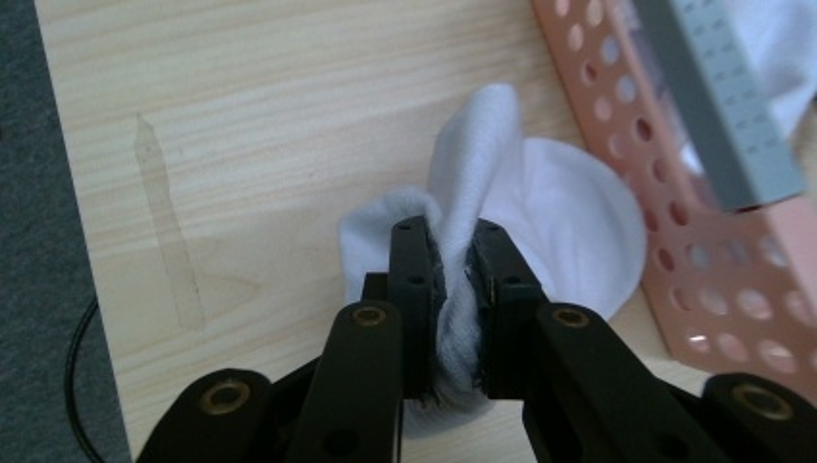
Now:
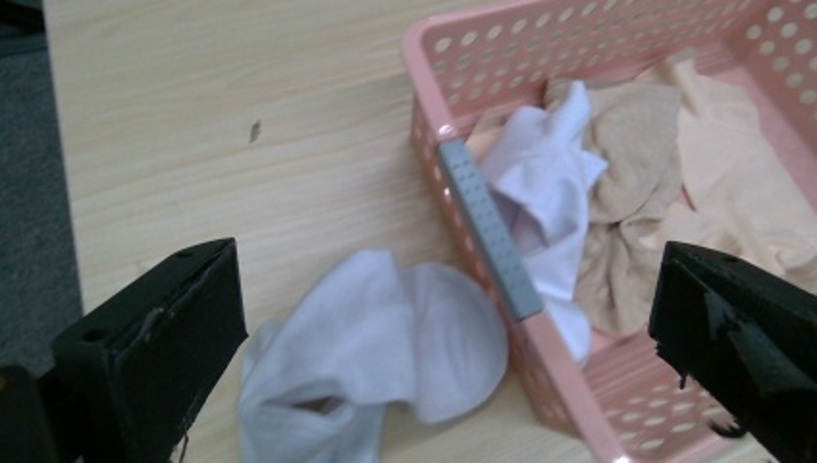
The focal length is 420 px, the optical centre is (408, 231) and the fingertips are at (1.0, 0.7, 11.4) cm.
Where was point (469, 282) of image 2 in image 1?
[597, 165]
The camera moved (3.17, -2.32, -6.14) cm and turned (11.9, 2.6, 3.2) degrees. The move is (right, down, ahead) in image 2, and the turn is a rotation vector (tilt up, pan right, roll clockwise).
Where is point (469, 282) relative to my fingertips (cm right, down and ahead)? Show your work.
Same point in image 1: (597, 165)
Lens distortion: small
With the camera's turn undone = (597, 165) rotated by (-11.9, -2.6, -3.2) degrees = (571, 244)
Disparity in x = 571 − 469 = 102 px
Pixels from centre = 571 − 408 = 163 px
Depth = (focal length × move right − pixels from centre × move ahead) ÷ disparity = (420 × 3.17 − 163 × (-6.14)) ÷ 102 = (1331.4 − (-1000.82)) ÷ 102 = 2332.22 ÷ 102 = 22.9 cm
Right of the camera = (x − centre x) × depth ÷ focal length = (469 − 408) × 22.9 ÷ 420 = 3.3 cm
Down from the camera = (y − centre y) × depth ÷ focal length = (282 − 231) × 22.9 ÷ 420 = 2.8 cm
Offset = (right, down, depth) − fingertips = (3.3, 2.8, 22.9) − (1.0, 0.7, 11.4) = (2.3, 2.1, 11.5) cm
Between the fingers? no
